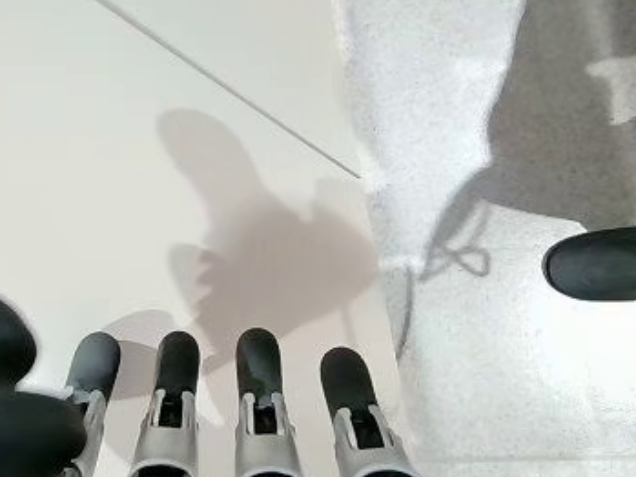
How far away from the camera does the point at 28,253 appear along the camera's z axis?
0.142m

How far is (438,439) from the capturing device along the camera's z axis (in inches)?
24.16

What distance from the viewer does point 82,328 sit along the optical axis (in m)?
0.158

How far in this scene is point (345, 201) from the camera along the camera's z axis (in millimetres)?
498

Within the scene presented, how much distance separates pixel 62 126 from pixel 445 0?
22.32 inches

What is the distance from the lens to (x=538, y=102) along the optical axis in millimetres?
625

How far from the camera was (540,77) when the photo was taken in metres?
0.626

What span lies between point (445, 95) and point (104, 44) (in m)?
0.495

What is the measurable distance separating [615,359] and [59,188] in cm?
56.4

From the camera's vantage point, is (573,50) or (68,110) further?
(573,50)

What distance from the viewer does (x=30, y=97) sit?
6.06 inches

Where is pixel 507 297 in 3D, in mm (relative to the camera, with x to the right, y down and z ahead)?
(177, 58, 614)

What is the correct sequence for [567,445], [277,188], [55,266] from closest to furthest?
[55,266]
[277,188]
[567,445]

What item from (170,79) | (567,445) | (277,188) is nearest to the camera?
(170,79)

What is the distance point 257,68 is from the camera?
35.1 centimetres

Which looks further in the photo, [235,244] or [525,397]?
[525,397]

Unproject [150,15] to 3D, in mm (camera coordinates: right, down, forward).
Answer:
(-70, -94, 232)

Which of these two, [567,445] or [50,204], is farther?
[567,445]

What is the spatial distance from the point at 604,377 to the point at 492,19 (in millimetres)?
361

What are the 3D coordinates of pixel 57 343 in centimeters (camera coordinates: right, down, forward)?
(-7.1, 2.9, 14.7)

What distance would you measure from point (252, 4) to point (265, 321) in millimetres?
204

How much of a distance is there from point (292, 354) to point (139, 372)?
0.144 m

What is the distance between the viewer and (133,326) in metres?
0.181
